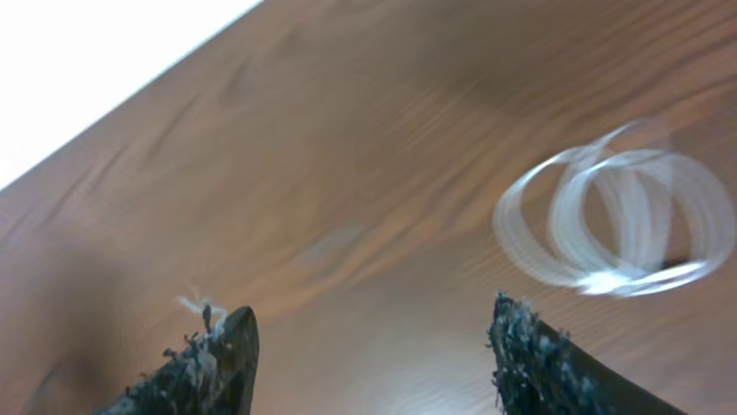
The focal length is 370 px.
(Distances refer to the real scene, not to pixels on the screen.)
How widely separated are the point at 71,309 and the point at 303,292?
336mm

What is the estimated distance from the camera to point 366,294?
1.165ft

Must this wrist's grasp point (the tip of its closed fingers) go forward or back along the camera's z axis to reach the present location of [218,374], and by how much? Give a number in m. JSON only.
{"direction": "back", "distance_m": 0.027}

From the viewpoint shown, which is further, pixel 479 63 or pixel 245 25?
pixel 245 25

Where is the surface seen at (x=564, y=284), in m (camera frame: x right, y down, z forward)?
(0.163, 0.064, 0.302)

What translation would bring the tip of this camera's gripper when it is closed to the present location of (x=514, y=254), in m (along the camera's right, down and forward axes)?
(0.128, 0.006, 0.224)

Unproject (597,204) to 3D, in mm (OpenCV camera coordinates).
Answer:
(190, -1, 304)

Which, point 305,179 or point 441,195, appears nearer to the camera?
point 441,195

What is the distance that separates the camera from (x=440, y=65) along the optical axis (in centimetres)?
36.7

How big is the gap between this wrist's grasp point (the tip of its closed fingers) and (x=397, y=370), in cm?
26.7

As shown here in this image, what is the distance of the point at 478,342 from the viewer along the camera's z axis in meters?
0.317

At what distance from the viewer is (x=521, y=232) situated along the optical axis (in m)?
0.319

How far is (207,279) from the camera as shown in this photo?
0.416 m

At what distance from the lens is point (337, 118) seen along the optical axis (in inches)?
15.54

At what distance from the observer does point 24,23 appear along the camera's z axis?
36.6 centimetres

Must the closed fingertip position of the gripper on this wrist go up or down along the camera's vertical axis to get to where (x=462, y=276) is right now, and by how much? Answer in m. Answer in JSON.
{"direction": "down", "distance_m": 0.027}

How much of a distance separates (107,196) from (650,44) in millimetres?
618

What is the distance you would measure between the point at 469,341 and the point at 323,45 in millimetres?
338

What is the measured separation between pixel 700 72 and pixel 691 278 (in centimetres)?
16.3

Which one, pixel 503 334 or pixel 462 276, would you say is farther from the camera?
pixel 462 276

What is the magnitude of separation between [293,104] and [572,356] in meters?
0.393

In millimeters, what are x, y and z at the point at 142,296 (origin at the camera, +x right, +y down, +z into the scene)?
(-266, 109, 443)

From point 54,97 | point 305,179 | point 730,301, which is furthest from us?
point 54,97

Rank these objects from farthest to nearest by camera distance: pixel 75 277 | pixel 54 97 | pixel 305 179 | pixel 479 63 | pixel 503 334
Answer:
pixel 75 277 → pixel 54 97 → pixel 305 179 → pixel 479 63 → pixel 503 334

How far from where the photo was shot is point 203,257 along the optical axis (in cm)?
42.3

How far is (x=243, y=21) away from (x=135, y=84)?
0.166 metres

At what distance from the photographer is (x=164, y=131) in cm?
47.3
